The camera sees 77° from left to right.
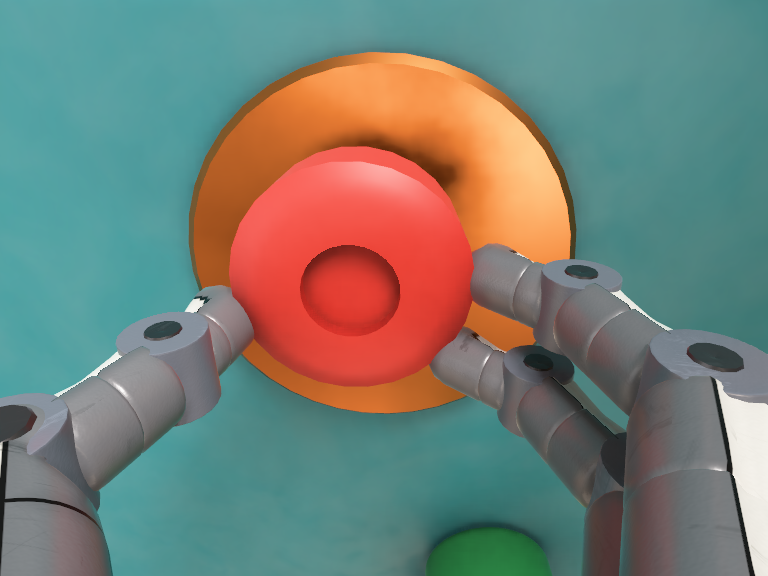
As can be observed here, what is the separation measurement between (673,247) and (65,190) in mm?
226

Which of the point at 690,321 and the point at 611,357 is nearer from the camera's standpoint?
the point at 611,357

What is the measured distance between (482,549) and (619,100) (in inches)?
8.17

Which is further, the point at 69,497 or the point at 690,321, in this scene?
the point at 690,321

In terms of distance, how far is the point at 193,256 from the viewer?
0.180 meters

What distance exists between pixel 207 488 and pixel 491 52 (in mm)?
234

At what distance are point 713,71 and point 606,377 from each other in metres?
0.130

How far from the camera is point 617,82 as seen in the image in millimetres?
157

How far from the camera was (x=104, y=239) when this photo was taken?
0.186m

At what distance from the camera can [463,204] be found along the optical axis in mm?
168

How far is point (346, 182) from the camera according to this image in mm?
106

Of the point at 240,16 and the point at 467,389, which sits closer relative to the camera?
the point at 467,389

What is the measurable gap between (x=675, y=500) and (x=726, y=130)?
15.9 cm

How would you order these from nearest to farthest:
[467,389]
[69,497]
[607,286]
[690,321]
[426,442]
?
[69,497]
[607,286]
[467,389]
[690,321]
[426,442]

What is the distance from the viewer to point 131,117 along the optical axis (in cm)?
16.6

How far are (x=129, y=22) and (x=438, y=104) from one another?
0.101 m

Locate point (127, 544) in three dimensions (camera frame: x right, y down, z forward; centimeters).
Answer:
(-14.1, 14.1, 26.6)

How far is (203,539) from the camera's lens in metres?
0.262

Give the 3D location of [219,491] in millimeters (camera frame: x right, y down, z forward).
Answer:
(-83, 103, 246)

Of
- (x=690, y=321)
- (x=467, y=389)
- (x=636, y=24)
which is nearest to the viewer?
(x=467, y=389)

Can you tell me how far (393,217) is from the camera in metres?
0.107

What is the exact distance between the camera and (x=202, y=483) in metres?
0.243

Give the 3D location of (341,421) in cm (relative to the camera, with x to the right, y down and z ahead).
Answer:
(-2.0, 6.2, 22.3)
